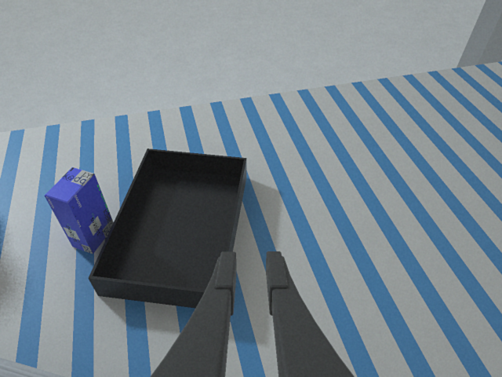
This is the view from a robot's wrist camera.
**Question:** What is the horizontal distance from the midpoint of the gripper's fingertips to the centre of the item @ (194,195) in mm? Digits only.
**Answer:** 140

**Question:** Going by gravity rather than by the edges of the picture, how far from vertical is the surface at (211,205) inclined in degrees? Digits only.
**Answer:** 90

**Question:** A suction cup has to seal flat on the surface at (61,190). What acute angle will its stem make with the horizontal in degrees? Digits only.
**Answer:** 90

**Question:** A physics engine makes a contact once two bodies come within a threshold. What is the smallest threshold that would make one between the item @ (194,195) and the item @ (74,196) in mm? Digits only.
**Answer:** 11

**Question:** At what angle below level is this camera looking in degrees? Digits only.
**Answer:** 47

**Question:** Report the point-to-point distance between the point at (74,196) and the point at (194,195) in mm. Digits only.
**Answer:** 114

